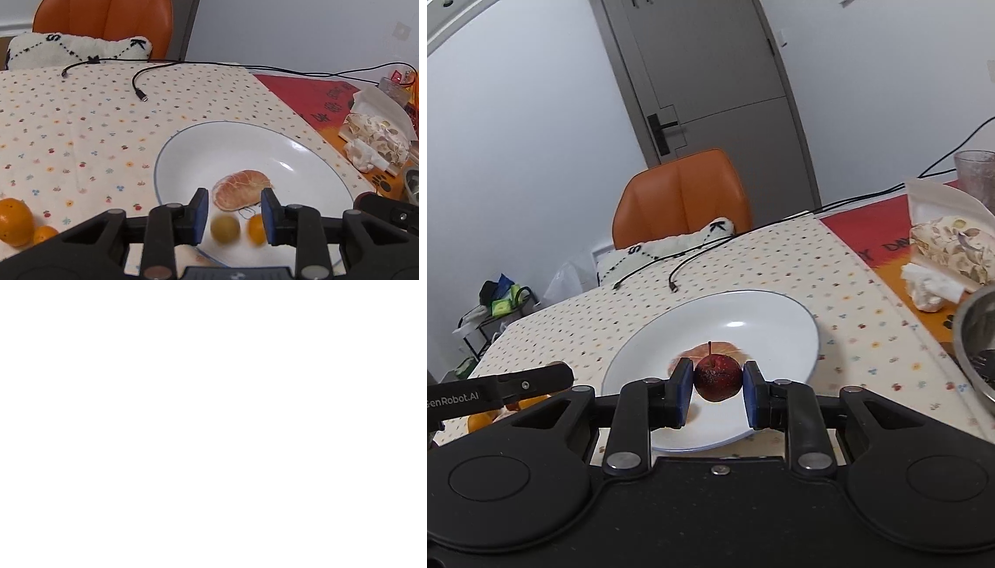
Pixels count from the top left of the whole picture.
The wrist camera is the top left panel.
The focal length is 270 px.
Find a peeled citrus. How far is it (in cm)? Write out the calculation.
Pixel: (241, 190)
Edges: (235, 172), (246, 207)
Apparent size = √((246 - 235)² + (207 - 172)²) = 37 px
Actual size ≈ 3.7 cm
Depth = focal length · actual size / apparent size = 270 · 3.7 / 37 = 27.0 cm
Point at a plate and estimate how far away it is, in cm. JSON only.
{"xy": [312, 156], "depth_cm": 32.5}
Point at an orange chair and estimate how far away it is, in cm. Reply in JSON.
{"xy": [106, 12], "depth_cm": 75.6}
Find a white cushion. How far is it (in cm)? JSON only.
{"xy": [77, 51], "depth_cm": 66.5}
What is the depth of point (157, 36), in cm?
75.7
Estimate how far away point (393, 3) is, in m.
0.726
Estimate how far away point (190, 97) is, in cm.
43.4
